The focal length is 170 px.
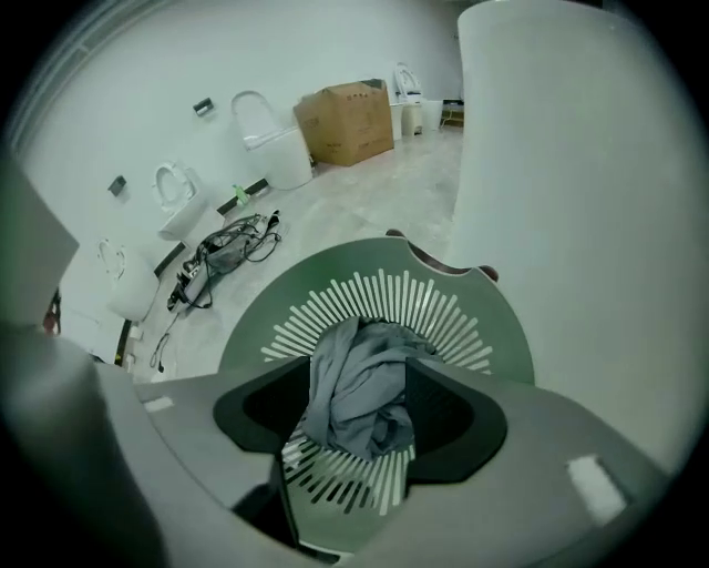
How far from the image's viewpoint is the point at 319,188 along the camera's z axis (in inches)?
44.28

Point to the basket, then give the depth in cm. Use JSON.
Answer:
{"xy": [331, 290], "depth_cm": 28.0}

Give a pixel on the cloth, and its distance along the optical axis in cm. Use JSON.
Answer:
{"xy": [360, 388], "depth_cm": 22.3}

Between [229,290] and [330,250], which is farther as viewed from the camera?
[229,290]

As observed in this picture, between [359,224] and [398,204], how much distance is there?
225 mm

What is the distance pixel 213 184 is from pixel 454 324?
216.3 centimetres

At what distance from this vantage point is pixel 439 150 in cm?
114.8

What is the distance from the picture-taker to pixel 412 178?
90.8 cm

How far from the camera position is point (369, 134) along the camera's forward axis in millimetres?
1140

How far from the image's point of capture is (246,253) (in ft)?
2.67

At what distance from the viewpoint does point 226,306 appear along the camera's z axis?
657 mm

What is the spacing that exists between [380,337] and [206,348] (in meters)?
0.76

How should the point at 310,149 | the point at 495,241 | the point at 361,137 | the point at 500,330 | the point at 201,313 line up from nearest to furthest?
the point at 500,330, the point at 495,241, the point at 201,313, the point at 361,137, the point at 310,149

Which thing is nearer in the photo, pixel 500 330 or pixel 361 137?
pixel 500 330

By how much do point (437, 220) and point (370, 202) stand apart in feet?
1.18

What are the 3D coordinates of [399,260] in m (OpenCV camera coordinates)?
(0.064, -0.027, 0.237)

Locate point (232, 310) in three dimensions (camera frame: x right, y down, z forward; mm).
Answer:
(-543, 138, 637)

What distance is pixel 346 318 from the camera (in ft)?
1.04

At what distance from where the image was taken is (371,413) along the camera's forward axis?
206mm
